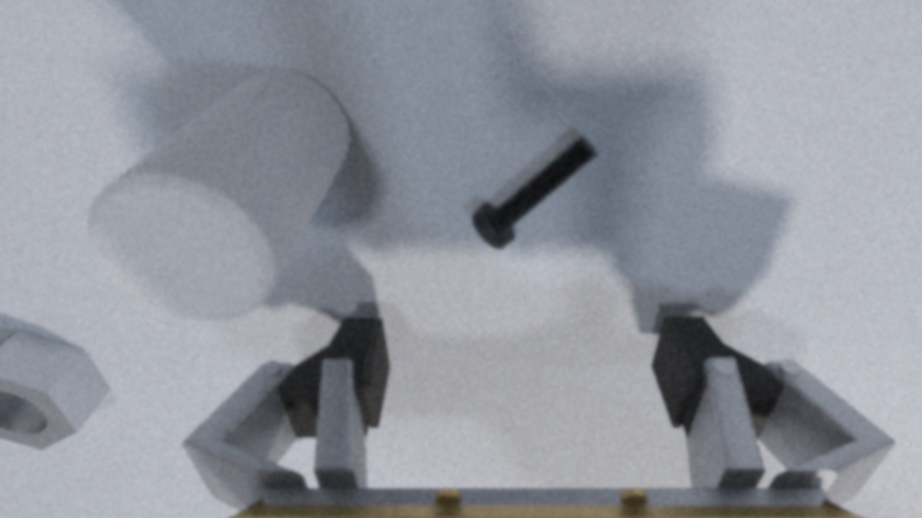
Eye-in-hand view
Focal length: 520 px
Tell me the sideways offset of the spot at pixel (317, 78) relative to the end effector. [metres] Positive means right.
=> -0.047
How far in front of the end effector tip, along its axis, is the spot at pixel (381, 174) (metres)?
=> 0.010
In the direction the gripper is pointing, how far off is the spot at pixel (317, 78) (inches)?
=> 0.4
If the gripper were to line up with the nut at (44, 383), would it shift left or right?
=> left
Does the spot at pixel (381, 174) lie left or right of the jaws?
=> left
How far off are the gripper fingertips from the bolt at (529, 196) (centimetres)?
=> 4.5
